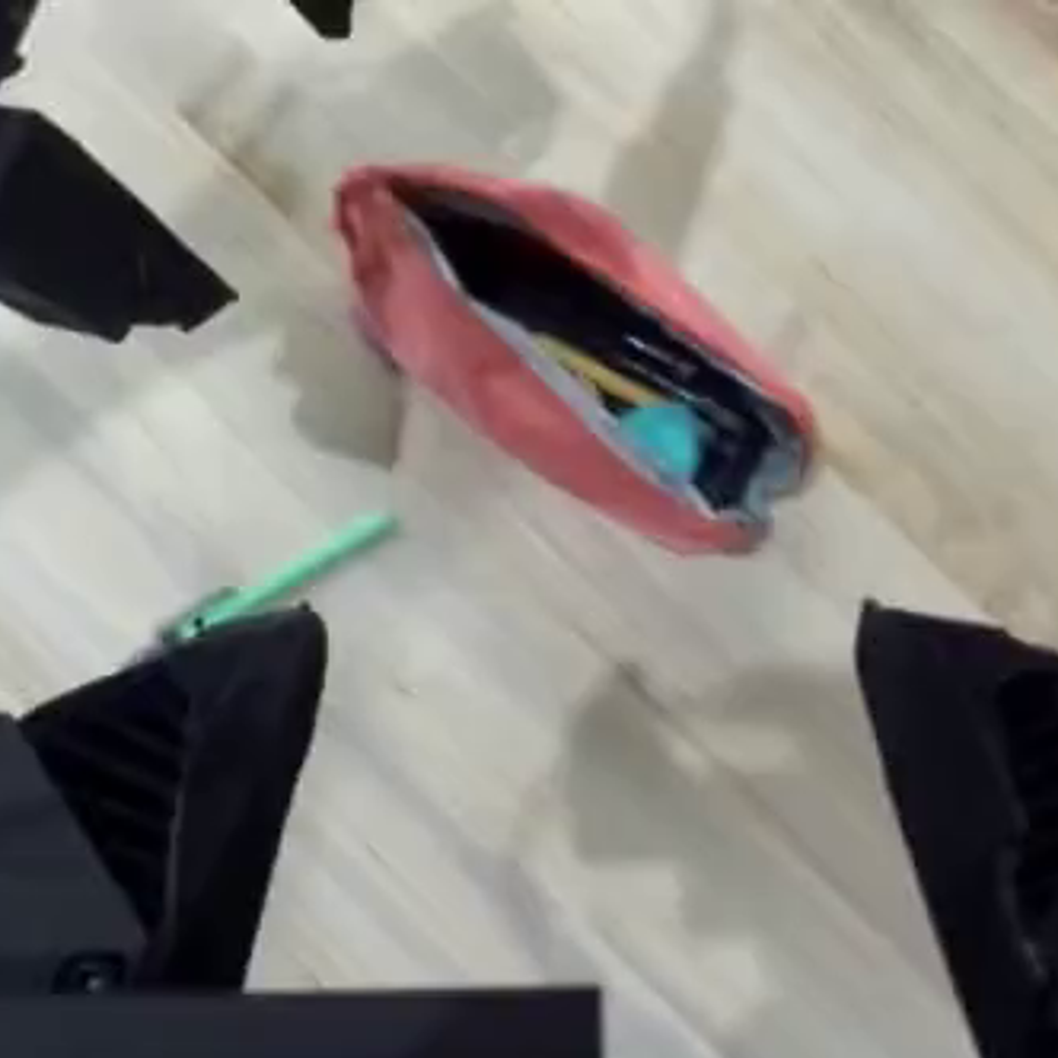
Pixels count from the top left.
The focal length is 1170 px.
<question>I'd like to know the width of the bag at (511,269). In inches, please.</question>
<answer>3.8 inches</answer>
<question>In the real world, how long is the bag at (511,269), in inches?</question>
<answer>8.5 inches</answer>
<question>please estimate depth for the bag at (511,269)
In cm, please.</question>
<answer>50.6 centimeters</answer>
